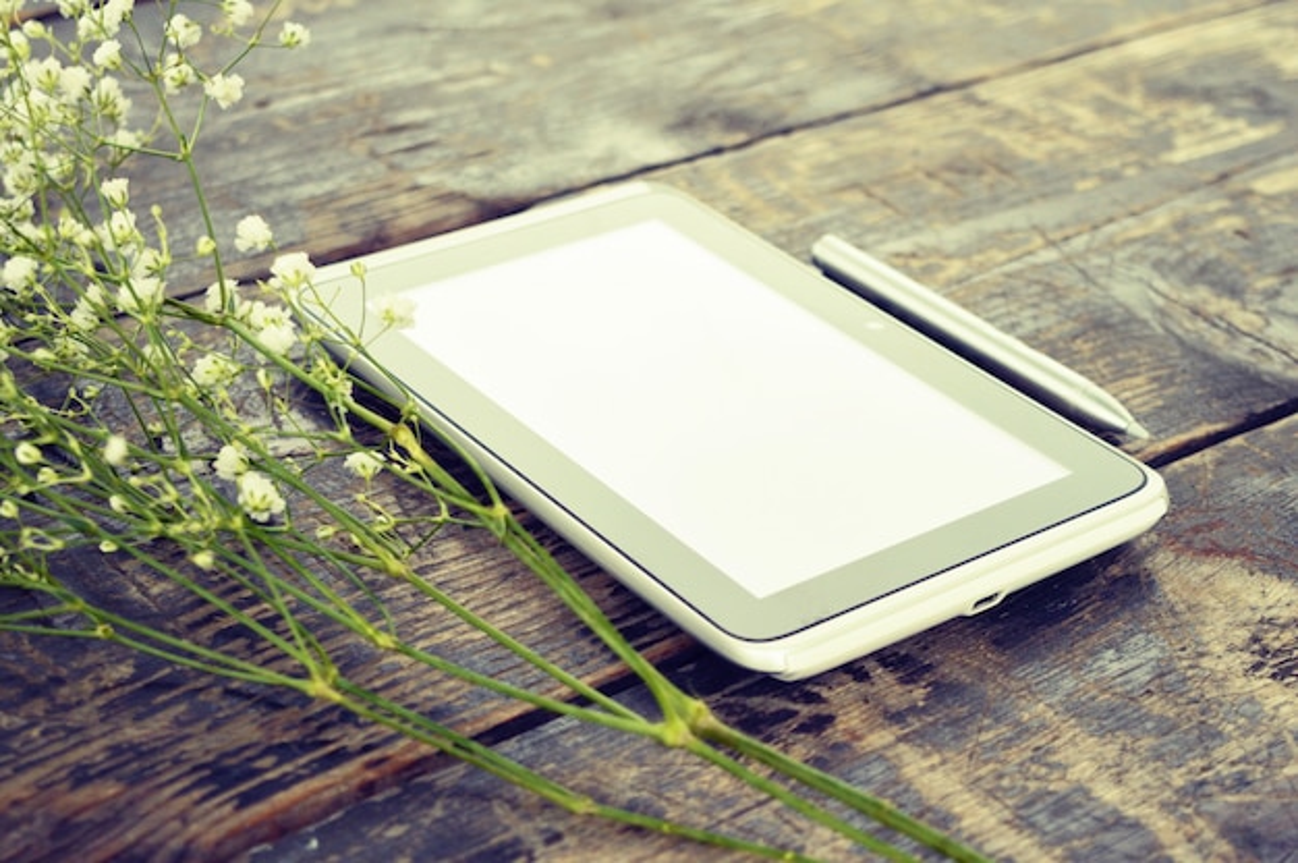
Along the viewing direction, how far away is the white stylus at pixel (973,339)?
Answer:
The depth is 65 cm.
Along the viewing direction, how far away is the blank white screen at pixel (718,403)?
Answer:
The depth is 61 cm.
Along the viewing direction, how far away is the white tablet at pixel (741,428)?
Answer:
The depth is 60 cm.
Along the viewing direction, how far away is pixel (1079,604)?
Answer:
The depth is 58 cm.
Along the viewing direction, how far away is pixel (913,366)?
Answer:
The depth is 62 cm.
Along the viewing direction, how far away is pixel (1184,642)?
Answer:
The depth is 57 cm.
